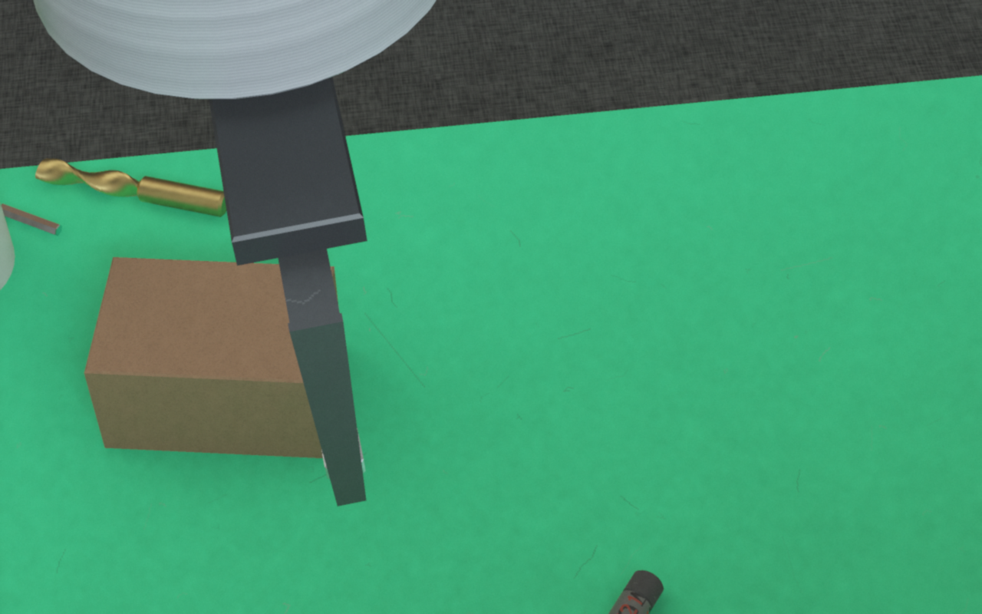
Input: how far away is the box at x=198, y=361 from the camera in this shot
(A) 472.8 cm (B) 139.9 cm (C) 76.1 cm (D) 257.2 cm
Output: (C) 76.1 cm
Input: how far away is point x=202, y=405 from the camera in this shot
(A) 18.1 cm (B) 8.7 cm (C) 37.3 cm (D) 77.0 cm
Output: (D) 77.0 cm
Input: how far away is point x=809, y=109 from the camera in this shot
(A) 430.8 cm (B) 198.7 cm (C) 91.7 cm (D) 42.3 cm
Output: (C) 91.7 cm
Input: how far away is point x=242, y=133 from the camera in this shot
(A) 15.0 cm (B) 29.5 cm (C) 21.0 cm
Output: (B) 29.5 cm
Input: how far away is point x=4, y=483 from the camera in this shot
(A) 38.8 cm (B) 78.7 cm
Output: (B) 78.7 cm
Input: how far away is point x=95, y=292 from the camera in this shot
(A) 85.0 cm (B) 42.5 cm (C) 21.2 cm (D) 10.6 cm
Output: (A) 85.0 cm
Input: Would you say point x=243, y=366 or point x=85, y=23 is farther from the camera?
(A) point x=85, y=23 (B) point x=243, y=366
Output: (B) point x=243, y=366
